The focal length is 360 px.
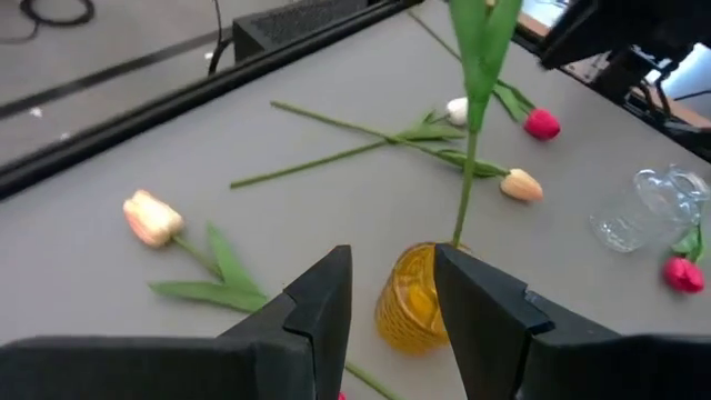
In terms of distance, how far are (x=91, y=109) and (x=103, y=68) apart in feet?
0.80

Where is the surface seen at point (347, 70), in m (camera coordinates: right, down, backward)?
(-0.015, -0.182, -0.493)

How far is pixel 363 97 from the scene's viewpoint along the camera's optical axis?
18.50 inches

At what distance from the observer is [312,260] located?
32.7 cm

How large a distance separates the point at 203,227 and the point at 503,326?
0.30 metres

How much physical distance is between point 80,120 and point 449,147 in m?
1.46

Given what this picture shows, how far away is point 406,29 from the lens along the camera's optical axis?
1.937ft

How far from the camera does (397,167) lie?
16.36 inches

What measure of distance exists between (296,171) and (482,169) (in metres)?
0.22

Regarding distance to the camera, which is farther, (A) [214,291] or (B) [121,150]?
(B) [121,150]

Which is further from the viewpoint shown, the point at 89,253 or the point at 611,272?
the point at 611,272

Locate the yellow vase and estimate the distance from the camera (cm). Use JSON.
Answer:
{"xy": [413, 295], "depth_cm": 24.5}

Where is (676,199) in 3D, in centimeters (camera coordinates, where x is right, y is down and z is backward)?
(32.7, -0.4, -36.6)

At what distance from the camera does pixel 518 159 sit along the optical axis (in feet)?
1.55

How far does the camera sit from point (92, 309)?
25.9 cm

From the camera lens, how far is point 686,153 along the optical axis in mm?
561

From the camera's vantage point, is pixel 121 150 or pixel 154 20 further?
pixel 154 20

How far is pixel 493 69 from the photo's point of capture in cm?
19.2
